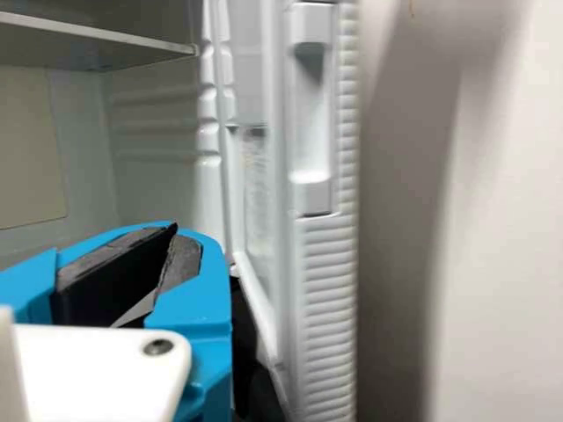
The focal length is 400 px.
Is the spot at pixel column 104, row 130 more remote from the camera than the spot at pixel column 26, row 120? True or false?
True
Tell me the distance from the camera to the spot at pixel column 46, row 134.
Approximately 28.6 cm.
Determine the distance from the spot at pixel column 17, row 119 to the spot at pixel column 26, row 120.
Estimated: 0.6 cm.
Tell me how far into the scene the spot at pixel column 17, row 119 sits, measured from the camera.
Roughly 27.0 cm.
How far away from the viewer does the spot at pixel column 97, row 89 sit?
The camera is 30.9 cm from the spot at pixel column 97, row 89.
